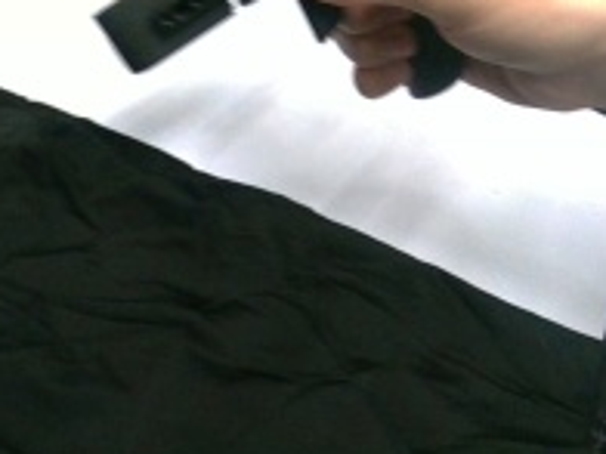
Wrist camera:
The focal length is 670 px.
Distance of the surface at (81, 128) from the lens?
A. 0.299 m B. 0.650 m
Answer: A
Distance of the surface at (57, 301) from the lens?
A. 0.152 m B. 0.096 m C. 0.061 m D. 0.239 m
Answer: D
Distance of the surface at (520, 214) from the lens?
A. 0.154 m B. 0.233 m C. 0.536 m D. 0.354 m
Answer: D
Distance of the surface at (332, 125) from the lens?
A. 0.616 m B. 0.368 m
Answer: B
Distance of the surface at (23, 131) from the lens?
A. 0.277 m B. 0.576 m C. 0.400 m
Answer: A
